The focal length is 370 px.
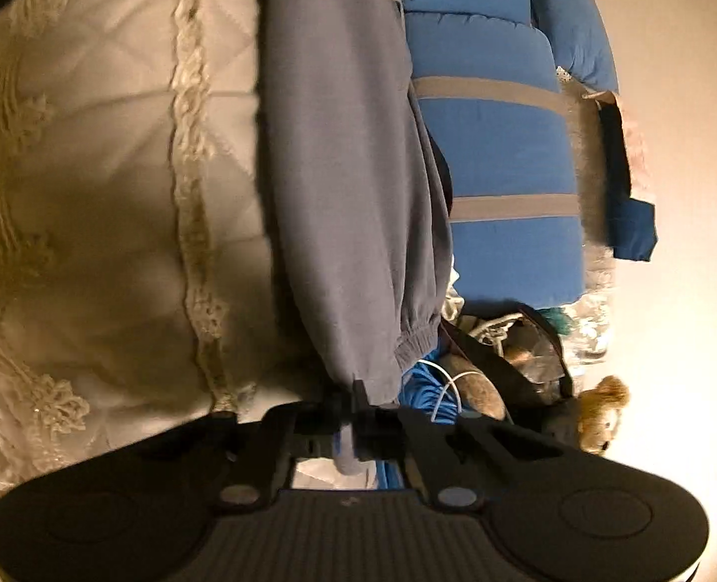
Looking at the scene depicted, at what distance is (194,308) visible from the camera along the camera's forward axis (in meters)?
0.116

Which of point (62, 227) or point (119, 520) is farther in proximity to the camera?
point (62, 227)

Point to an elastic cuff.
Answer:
(414,345)

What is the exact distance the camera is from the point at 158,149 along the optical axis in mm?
104

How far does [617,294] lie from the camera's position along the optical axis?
2.386 ft

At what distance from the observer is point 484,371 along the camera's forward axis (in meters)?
0.521

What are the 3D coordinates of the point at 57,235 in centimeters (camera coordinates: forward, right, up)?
(8.7, -9.3, 1.8)

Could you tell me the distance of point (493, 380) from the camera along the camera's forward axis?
0.518 metres

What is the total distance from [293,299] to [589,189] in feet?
2.621

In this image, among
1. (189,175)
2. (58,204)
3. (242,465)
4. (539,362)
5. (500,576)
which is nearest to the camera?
(500,576)

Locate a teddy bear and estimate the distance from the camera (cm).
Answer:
(599, 410), 77.3 cm

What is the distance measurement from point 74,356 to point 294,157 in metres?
0.109

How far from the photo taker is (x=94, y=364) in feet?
0.313

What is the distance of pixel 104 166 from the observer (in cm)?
9.3

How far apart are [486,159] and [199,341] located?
1.917 ft

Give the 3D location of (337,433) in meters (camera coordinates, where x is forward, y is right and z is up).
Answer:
(0.095, -0.006, -0.039)

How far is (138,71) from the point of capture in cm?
9.4

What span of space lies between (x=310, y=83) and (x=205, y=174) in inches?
2.46

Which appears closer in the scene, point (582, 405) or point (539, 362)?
point (539, 362)
